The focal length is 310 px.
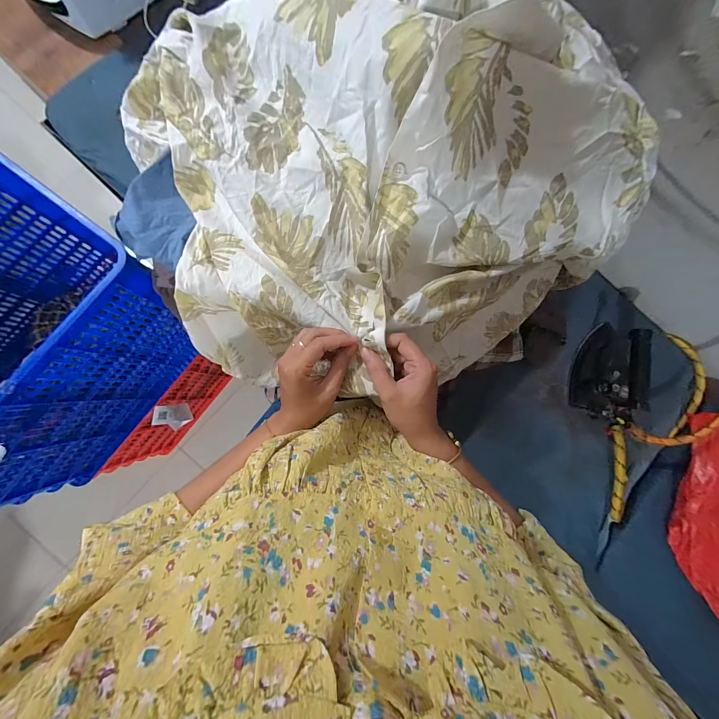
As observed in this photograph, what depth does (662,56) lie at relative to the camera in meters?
0.411

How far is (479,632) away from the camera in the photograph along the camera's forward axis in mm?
179

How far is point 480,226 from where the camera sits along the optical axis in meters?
0.326

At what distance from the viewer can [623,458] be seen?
0.595 metres

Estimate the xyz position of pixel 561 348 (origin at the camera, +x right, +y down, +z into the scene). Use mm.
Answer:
(434, -24, 671)

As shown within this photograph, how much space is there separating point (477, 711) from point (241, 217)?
0.406 m

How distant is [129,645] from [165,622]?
0.65 inches

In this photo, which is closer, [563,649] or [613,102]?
[563,649]

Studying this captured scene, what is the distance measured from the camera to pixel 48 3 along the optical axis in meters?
0.654

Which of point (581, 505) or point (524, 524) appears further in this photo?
point (581, 505)

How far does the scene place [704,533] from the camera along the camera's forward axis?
63.4 cm

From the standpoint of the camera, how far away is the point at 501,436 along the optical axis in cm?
65.5

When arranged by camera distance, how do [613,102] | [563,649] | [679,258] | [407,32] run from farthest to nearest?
[679,258] > [613,102] > [407,32] > [563,649]

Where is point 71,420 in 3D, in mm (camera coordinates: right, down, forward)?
(-612, 129, 662)

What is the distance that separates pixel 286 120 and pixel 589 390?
0.715 m

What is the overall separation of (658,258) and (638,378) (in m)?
0.252

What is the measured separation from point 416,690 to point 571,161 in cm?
42.2

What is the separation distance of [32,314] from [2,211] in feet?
1.013

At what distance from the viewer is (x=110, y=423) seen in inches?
31.66

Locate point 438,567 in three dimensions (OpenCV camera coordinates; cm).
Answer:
(5.3, 14.0, 21.0)

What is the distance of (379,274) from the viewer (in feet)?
1.114

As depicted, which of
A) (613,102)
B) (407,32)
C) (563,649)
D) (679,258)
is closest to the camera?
(563,649)

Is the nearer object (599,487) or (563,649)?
(563,649)
